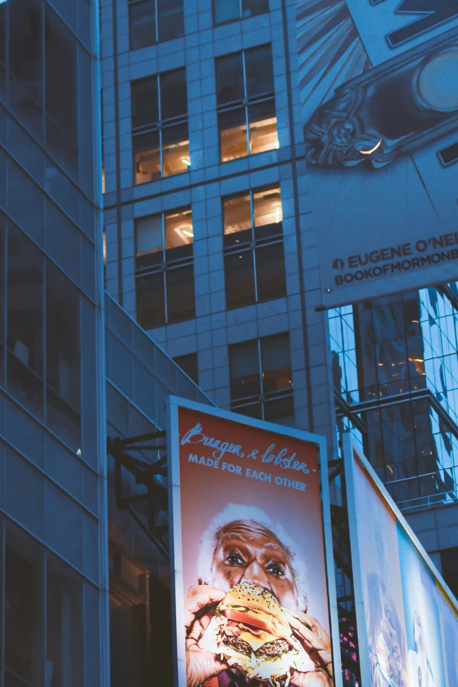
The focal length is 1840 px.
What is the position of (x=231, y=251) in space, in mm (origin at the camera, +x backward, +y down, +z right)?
(-73651, -3673, 101)

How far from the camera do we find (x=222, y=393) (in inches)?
2792

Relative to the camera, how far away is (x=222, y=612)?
37.4m

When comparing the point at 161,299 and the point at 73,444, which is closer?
the point at 73,444

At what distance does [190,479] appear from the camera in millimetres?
37565

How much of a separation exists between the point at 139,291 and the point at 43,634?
45.9m

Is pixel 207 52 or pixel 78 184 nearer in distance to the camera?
pixel 78 184

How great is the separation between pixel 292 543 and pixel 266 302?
105 feet

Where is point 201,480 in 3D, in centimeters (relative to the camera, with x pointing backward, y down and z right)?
(-3791, 281, -57)

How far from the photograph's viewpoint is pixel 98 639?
3144 centimetres

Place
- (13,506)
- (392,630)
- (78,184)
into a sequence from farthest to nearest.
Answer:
(392,630) > (78,184) > (13,506)

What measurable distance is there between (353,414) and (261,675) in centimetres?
3397

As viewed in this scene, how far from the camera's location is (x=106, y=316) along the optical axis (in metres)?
37.9

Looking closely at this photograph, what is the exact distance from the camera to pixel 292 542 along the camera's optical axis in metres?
40.1

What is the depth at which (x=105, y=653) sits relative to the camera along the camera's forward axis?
103 ft

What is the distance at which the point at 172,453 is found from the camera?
121 ft

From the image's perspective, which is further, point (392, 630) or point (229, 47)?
point (229, 47)

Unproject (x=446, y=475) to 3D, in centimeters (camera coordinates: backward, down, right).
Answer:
(-7656, 546, 903)

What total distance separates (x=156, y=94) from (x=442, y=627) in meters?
33.9

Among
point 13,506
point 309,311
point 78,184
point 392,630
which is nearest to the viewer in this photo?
point 13,506

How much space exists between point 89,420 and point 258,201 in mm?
41484

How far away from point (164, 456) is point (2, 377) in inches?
370

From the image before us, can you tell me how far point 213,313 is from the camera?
7249cm
